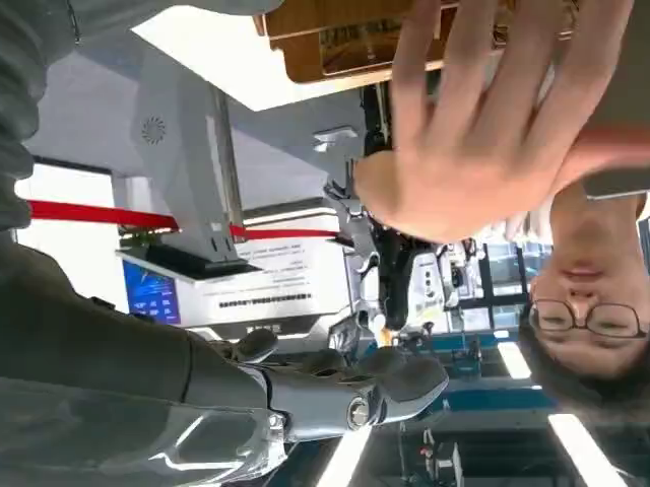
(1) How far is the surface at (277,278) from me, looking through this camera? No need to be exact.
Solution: The camera is 8.7 m from the surface at (277,278).
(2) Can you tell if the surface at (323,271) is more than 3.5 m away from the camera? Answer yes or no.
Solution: yes
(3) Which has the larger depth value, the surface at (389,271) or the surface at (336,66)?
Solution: The surface at (389,271) is further.
